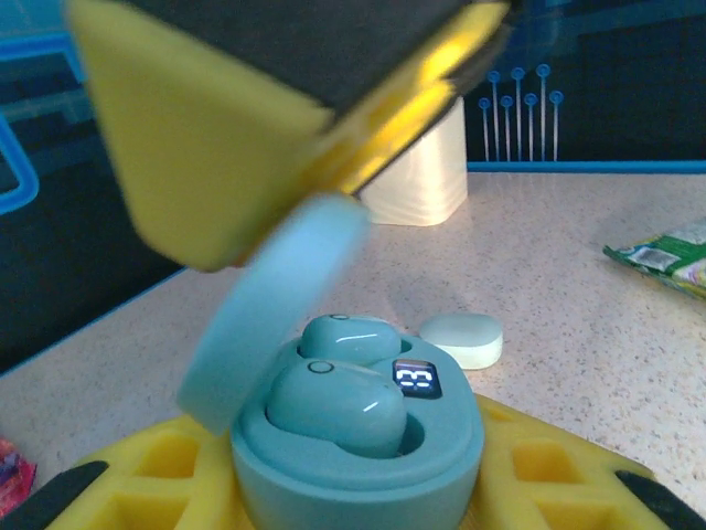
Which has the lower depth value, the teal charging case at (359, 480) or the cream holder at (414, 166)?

The teal charging case

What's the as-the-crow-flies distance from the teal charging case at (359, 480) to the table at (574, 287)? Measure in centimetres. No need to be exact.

37 centimeters

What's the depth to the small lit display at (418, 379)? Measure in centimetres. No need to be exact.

7 centimeters

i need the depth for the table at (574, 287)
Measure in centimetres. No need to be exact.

36 centimeters

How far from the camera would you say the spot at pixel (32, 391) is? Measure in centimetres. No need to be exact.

40 centimeters

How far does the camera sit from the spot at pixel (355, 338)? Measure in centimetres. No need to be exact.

8 centimeters

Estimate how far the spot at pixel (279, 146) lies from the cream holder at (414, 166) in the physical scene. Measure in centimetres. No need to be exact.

47 centimeters

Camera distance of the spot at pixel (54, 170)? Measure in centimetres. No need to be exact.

48 centimeters

